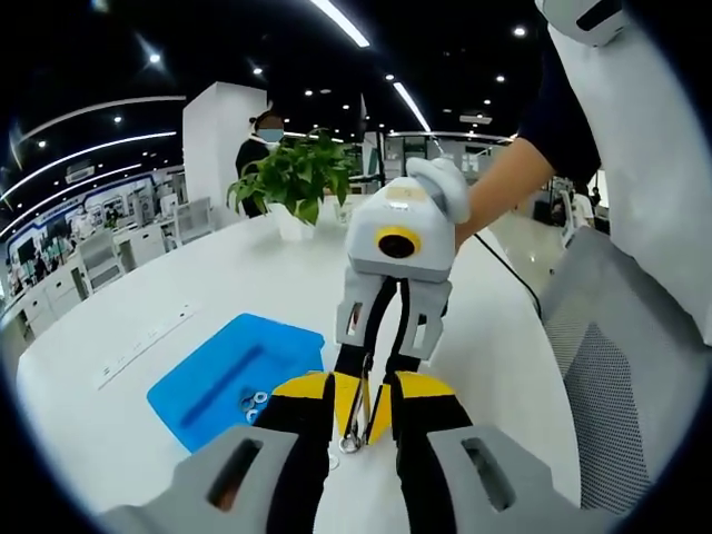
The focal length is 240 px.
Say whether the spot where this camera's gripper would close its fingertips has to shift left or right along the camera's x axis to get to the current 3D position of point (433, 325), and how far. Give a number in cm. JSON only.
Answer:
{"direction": "right", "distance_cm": 4.8}

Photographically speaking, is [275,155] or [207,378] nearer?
[207,378]

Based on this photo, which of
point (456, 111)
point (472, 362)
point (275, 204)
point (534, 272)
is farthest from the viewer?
point (456, 111)

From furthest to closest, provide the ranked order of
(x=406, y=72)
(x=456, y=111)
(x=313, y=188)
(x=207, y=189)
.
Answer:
1. (x=456, y=111)
2. (x=406, y=72)
3. (x=207, y=189)
4. (x=313, y=188)

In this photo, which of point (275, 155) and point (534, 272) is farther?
point (534, 272)

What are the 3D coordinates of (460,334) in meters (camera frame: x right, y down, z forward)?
(0.131, 0.088, 0.282)

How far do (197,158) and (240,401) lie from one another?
11.747 ft

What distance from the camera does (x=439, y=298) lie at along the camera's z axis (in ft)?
0.541

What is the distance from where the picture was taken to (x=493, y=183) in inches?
8.73

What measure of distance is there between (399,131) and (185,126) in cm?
462.5

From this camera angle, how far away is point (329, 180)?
0.627 m

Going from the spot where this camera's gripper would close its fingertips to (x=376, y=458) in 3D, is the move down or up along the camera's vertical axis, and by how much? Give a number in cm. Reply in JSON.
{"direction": "down", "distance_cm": 9.7}

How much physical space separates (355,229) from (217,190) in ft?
10.461

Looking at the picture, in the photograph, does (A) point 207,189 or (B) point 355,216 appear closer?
(B) point 355,216

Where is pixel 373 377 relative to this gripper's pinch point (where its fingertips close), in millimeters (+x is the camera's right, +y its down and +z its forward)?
(10, 59, 116)

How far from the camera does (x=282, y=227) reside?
0.710 metres

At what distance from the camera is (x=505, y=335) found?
0.265 meters

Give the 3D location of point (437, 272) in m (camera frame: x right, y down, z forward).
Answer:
(0.053, 0.003, 0.156)

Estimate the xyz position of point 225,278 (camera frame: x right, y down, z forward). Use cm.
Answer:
(-31.3, 2.6, 47.9)

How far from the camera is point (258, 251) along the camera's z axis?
2.095 ft

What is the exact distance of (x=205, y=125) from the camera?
2237mm

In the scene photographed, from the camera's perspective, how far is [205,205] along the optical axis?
209.7 cm

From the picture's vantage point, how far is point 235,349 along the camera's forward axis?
0.239m

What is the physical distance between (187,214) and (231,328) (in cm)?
242.1

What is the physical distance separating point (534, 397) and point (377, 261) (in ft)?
0.721

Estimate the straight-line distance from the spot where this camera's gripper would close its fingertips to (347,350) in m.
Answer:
0.045

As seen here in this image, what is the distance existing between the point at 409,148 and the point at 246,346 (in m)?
5.833
